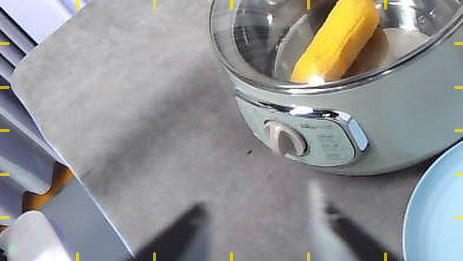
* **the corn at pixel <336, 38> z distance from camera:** 47.2 centimetres
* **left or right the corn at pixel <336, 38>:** Right
